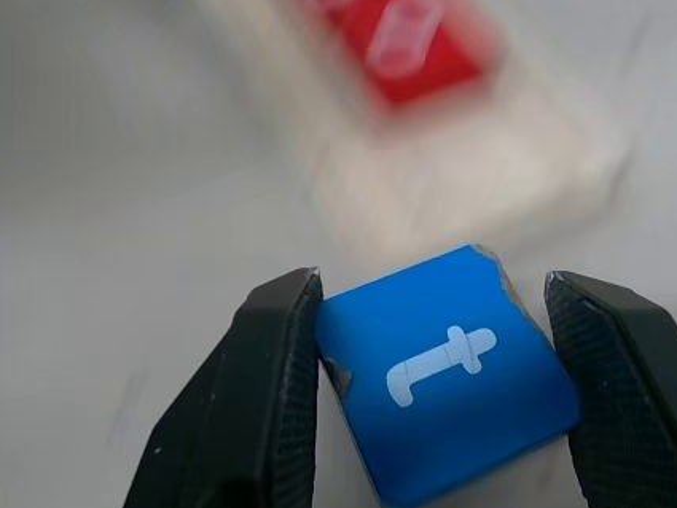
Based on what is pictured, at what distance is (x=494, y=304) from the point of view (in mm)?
96

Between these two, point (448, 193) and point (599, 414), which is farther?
point (448, 193)

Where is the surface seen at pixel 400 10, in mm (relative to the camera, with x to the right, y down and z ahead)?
(15, -60, 151)

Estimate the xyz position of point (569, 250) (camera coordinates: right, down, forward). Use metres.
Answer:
(0.045, -0.001, 0.120)

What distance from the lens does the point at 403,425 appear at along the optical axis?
0.087 meters

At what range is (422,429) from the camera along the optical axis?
0.086 meters

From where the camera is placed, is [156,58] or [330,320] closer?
[330,320]

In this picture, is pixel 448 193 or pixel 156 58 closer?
pixel 448 193

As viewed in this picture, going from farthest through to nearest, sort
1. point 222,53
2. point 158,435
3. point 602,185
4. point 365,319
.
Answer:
1. point 222,53
2. point 602,185
3. point 365,319
4. point 158,435

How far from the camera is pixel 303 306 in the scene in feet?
0.293

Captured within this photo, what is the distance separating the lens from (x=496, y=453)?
8.4cm

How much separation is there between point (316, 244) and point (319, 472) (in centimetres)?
4.7

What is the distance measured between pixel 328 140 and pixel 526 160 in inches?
1.71

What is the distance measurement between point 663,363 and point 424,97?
88 millimetres

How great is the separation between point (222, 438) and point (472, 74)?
10.7 centimetres

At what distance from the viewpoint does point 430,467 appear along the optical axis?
84 millimetres

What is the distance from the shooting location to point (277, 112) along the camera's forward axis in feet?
0.485

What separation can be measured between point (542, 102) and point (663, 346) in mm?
82

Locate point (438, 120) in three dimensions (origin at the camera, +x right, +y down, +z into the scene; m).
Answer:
(0.023, -0.030, 0.140)

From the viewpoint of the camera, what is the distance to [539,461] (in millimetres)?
95

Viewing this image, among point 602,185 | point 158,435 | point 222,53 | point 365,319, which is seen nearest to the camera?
point 158,435

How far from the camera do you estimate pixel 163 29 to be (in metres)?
0.170
